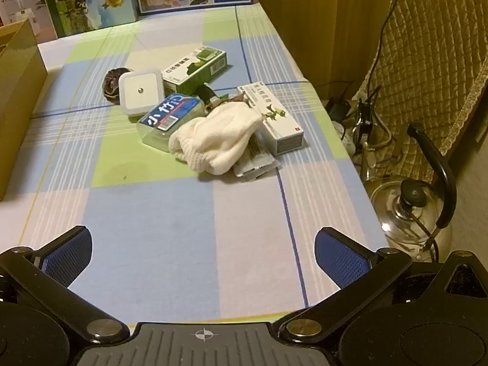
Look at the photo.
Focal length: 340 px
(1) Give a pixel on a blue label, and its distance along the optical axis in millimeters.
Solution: 170,118, 431 millimeters
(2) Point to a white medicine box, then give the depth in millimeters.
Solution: 273,122, 407 millimeters
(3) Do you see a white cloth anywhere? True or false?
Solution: true
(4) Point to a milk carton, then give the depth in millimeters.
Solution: There isn't a milk carton in this view.
